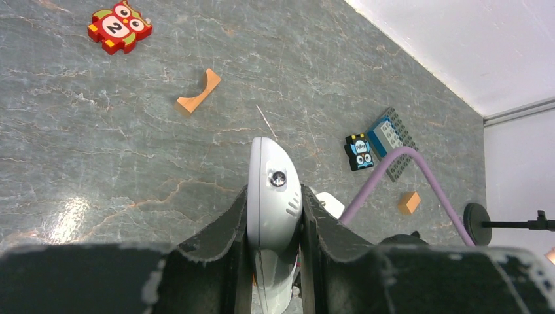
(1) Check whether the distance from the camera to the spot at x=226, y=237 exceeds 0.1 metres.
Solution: no
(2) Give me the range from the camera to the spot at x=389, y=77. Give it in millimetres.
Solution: 693 millimetres
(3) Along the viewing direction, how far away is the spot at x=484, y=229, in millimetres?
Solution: 747 millimetres
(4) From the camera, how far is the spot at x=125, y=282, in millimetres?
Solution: 32 millimetres
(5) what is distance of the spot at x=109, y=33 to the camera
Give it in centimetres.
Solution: 36.1 centimetres
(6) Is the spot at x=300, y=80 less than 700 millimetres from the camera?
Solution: yes
